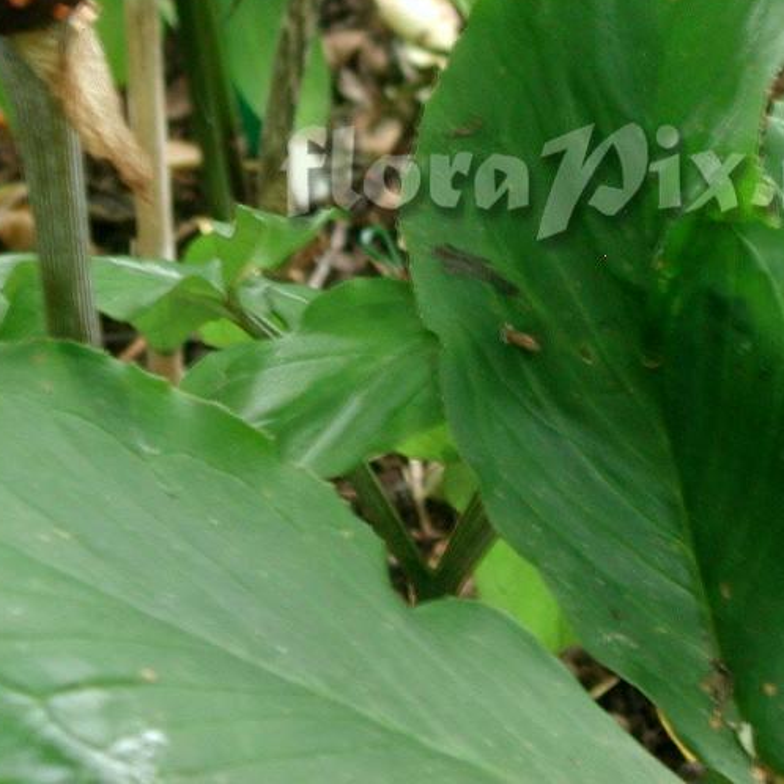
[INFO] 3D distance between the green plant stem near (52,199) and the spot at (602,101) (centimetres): 8.7
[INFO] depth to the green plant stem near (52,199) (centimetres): 37.5
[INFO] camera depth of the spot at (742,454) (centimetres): 35.0
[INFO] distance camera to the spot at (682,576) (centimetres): 35.6
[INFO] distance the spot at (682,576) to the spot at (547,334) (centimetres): 4.1
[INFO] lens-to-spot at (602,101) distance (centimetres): 36.0
